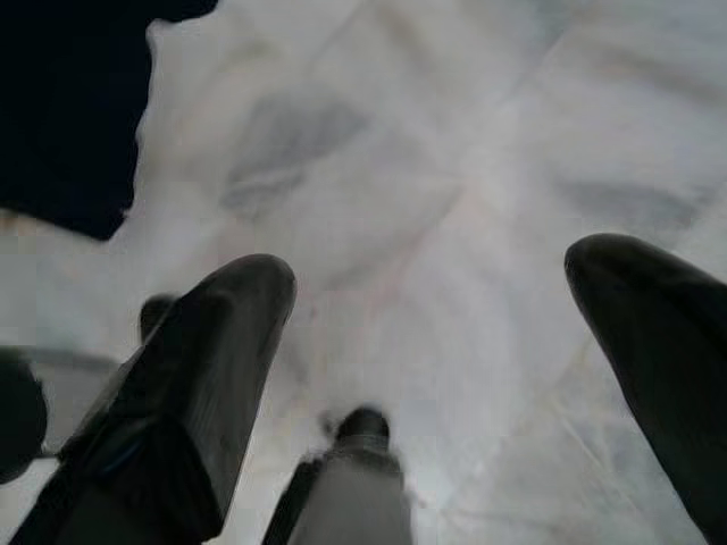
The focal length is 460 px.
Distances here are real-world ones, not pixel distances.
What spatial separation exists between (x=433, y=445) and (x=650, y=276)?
0.591 m

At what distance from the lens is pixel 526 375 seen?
622 mm

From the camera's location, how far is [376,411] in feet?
2.026

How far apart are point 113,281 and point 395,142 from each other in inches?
17.86

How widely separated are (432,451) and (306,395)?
0.609 feet

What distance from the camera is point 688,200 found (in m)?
0.654

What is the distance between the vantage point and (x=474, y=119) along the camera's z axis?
673 mm

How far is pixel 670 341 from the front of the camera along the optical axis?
0.069m

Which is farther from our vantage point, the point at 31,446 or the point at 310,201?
the point at 310,201

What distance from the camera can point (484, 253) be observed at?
642 millimetres

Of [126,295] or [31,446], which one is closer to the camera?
[31,446]

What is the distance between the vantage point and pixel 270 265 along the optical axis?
0.326ft

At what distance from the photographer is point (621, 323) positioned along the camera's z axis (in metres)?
0.083

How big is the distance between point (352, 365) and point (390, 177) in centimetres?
27.1

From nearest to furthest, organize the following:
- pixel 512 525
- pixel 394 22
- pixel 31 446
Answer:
1. pixel 31 446
2. pixel 512 525
3. pixel 394 22

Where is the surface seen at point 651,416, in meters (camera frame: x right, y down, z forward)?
(0.048, 0.025, 0.076)

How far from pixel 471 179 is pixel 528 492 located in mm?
430

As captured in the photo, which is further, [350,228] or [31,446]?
[350,228]

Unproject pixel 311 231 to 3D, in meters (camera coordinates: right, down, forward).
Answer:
(-0.074, -0.051, 0.654)

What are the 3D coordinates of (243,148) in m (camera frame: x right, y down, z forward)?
(-0.177, -0.175, 0.674)

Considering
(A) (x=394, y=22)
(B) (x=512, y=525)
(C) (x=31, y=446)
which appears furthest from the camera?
(A) (x=394, y=22)

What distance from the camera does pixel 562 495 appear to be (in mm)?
599

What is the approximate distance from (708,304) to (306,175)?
2.068ft
